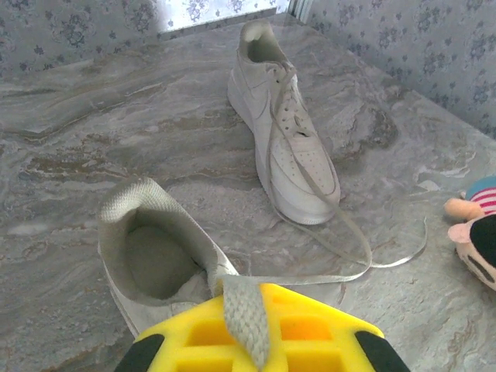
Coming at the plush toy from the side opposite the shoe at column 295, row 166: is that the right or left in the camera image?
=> Right
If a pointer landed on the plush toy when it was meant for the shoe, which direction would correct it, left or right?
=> Left
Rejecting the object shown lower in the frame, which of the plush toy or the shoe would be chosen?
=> The shoe
